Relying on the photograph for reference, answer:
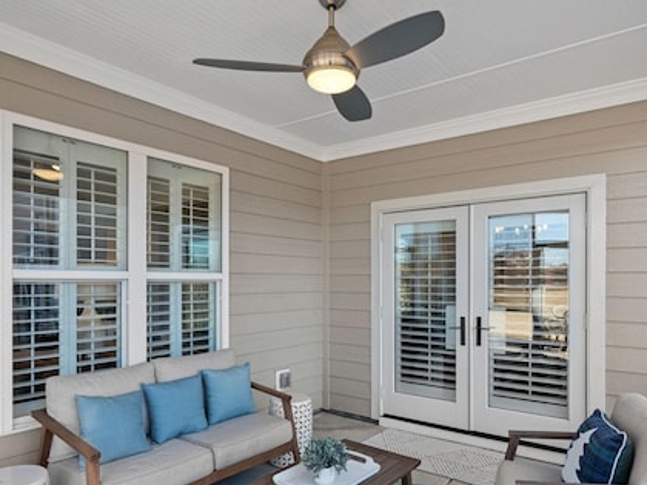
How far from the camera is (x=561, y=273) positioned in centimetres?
380

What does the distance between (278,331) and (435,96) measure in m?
2.57

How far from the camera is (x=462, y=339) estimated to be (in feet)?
14.1

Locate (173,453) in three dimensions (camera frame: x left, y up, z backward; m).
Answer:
(0.89, -1.25, -2.77)

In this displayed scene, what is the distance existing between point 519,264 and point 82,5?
359cm

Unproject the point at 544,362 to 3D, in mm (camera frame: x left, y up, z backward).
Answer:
(-1840, -1002, -3844)

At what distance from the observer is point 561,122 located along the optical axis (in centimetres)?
383

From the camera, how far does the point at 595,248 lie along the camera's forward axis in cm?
360

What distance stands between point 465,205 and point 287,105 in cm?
182

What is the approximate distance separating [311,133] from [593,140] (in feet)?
8.17

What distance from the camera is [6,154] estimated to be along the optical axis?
289 cm

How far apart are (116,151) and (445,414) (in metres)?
3.60

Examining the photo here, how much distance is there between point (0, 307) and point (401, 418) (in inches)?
138

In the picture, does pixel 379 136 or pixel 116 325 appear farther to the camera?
pixel 379 136

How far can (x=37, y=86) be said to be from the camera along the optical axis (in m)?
3.06

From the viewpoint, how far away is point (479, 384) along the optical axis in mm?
4174

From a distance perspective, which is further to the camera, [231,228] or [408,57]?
[231,228]

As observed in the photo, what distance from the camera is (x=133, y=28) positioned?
2875 mm

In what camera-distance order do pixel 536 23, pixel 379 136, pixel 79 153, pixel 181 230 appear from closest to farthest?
pixel 536 23, pixel 79 153, pixel 181 230, pixel 379 136

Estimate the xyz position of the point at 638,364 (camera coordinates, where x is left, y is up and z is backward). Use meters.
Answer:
(-2.32, -0.90, -3.38)

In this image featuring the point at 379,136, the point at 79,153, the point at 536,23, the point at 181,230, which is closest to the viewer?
the point at 536,23

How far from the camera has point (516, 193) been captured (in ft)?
13.1

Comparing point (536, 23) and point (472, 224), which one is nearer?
point (536, 23)
